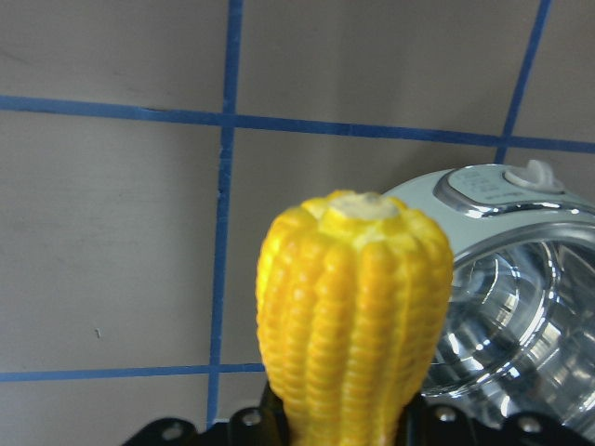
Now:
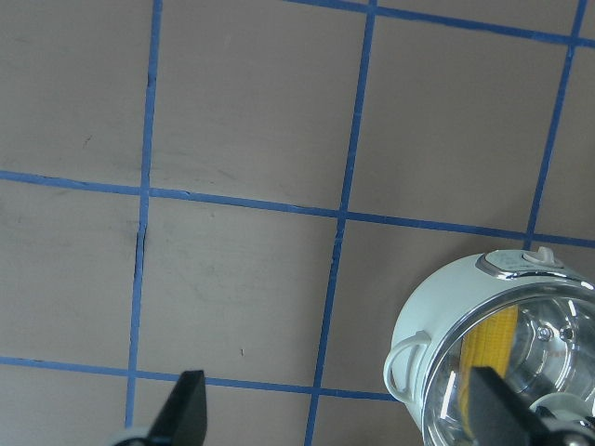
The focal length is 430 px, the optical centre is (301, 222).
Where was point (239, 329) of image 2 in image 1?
[86, 303]
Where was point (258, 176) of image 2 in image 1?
[71, 56]
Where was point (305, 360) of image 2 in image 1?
[194, 333]
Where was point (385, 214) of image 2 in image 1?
[296, 116]
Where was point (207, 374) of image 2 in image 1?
[51, 368]
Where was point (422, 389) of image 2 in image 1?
hidden
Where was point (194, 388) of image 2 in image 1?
on the gripper
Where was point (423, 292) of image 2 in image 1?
hidden
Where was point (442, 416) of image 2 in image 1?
hidden
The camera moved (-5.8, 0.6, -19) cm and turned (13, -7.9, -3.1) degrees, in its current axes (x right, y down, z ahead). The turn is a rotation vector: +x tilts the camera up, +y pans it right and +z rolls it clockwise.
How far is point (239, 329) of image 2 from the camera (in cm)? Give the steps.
In image 1: (86, 303)
Lens distortion: small
Without the rotation = (86, 303) rotated by (-13, 7.9, 3.1) degrees = (138, 392)
Disparity in x = 138 − 239 = -101 px
Pixels from centre = 138 − 301 = -163 px
Depth = (focal length × move right − pixels from centre × move ahead) / disparity = (430 × (-5.8) − (-163) × (-19)) / (-101) = (-2494 − 3097) / (-101) = -5591 / (-101) = 55.4 cm
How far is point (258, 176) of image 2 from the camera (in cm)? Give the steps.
In image 1: (71, 56)
Lens distortion: small
Without the rotation = (71, 56) rotated by (-13, 7.9, 3.1) degrees = (159, 158)
Disparity in x = 159 − 258 = -99 px
Pixels from centre = 159 − 301 = -142 px
Depth = (focal length × move right − pixels from centre × move ahead) / disparity = (430 × (-5.8) − (-142) × (-19)) / (-99) = (-2494 − 2698) / (-99) = -5192 / (-99) = 52.4 cm
